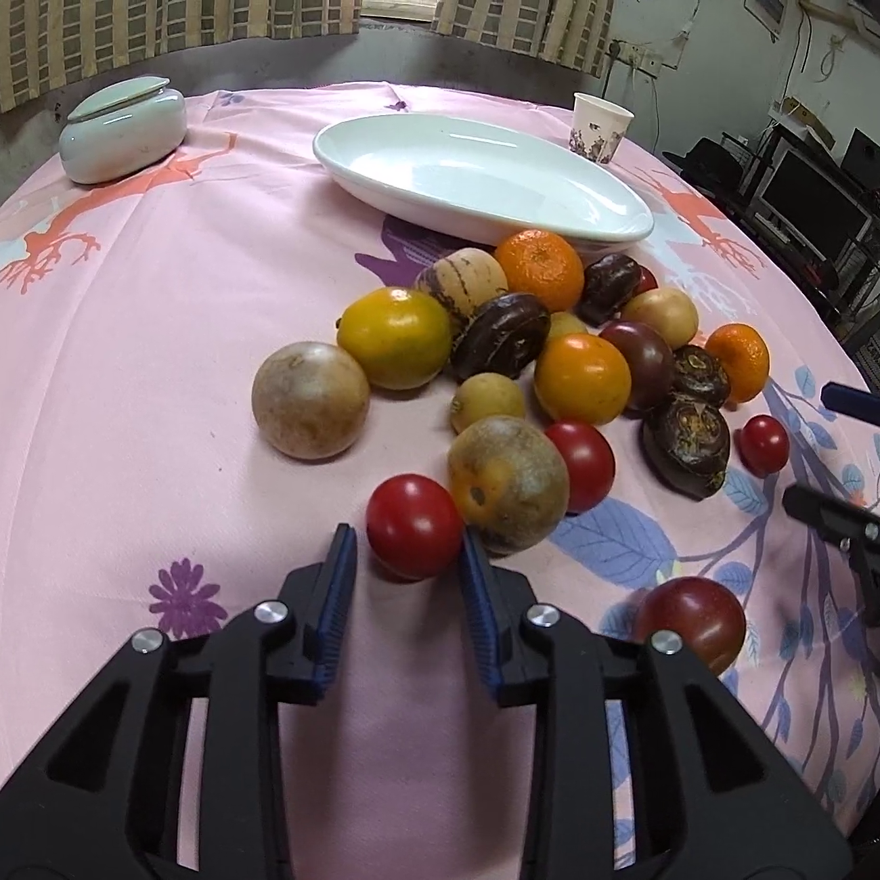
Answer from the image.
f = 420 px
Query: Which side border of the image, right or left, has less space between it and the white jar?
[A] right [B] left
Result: B
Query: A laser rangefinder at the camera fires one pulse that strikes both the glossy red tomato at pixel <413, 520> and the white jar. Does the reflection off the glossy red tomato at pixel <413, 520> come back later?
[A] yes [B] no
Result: B
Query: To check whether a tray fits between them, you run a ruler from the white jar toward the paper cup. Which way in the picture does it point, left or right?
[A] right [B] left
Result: A
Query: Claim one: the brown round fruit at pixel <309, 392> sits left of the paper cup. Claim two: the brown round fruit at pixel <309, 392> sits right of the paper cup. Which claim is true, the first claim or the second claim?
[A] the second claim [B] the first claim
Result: B
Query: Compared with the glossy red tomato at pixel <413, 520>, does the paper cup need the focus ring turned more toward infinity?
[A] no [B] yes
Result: B
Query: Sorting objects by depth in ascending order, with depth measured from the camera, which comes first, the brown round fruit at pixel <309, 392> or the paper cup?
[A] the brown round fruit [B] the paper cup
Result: A
